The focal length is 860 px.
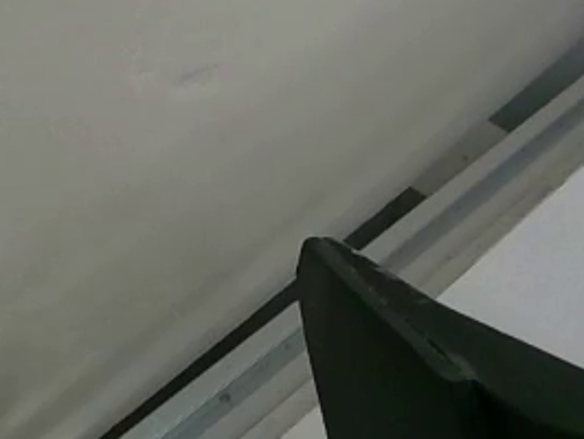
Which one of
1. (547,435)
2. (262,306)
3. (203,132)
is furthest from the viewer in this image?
(262,306)

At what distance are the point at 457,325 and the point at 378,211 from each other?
1.007ft

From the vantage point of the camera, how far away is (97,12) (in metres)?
0.20

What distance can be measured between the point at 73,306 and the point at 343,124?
0.14 meters

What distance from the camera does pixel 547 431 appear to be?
0.232 feet

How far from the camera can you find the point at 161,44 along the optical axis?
0.743ft

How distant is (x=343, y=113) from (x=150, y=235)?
0.10 meters

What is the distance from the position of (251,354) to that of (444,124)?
0.17 meters

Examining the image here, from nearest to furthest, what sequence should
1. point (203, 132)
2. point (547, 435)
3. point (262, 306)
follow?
point (547, 435) → point (203, 132) → point (262, 306)

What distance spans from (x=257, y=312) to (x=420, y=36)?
5.13 inches

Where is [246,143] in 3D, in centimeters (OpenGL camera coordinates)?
(-1.6, 2.6, -29.2)

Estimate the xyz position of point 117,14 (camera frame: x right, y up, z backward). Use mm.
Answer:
(-43, 51, -206)

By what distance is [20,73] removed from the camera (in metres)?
0.19

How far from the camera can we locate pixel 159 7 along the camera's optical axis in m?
0.22

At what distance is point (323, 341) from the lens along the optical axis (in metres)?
0.14

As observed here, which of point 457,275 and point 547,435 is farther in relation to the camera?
point 457,275

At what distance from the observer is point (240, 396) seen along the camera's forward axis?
0.30 m

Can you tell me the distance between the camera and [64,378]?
280 mm

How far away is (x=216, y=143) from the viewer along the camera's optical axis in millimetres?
277

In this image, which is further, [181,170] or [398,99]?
[398,99]

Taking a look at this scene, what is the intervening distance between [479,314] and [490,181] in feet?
0.25

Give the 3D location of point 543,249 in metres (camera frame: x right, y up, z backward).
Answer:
(0.091, -0.010, -0.346)
